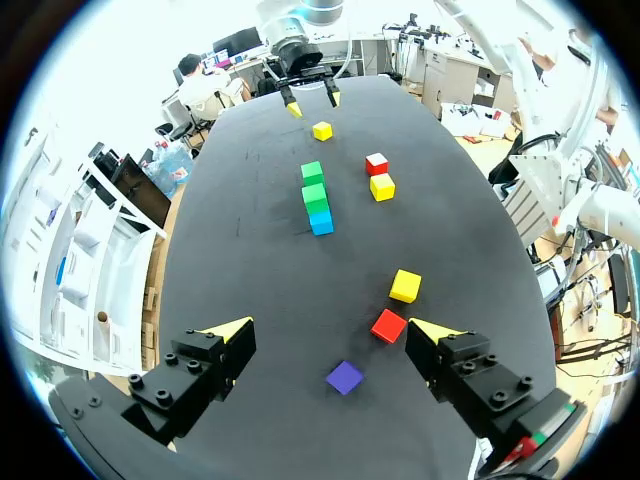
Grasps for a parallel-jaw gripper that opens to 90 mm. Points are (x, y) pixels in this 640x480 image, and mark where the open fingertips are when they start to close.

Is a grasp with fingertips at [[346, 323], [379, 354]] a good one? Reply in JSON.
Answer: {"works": false, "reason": "misses"}

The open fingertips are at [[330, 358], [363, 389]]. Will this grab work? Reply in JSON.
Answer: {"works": true}

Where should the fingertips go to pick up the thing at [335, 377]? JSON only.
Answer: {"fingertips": [[330, 361], [362, 388]]}

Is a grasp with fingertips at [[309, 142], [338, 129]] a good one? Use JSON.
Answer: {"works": true}

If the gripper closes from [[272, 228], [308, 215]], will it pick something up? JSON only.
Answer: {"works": false, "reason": "finger_hits_object"}

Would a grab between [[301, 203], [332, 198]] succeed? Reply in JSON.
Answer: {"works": true}

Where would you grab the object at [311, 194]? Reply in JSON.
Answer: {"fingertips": [[301, 215], [335, 207]]}

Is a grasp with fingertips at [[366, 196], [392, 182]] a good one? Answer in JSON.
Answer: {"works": true}

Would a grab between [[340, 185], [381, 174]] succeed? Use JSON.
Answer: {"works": false, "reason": "misses"}

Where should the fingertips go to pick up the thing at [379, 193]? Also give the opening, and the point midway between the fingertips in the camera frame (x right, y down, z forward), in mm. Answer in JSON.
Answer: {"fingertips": [[362, 194], [398, 186]], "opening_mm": 65, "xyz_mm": [86, -91, 335]}

